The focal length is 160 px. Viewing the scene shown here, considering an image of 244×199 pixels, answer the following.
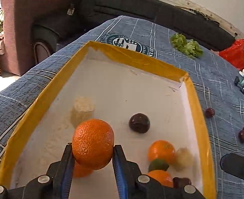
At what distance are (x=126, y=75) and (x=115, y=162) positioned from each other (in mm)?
229

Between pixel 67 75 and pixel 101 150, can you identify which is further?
pixel 67 75

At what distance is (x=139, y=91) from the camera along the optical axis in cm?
28.1

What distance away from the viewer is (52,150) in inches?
6.19

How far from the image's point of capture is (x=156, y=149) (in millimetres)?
173

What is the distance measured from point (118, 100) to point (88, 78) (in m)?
0.068

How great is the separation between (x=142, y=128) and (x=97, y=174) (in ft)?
0.281

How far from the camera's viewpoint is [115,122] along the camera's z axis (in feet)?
0.708

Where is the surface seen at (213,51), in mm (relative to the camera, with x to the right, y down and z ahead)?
(823, -422, 1149)

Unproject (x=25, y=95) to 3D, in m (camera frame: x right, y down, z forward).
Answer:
(-0.142, -0.008, 0.197)

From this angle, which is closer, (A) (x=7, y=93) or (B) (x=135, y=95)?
(A) (x=7, y=93)

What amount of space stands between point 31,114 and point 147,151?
15.0 cm

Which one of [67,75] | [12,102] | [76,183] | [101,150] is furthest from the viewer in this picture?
[67,75]

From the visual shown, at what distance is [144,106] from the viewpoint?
25.8 centimetres

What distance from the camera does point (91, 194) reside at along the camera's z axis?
5.35 inches

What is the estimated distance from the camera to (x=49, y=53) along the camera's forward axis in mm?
1185

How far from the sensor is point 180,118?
26.2 centimetres
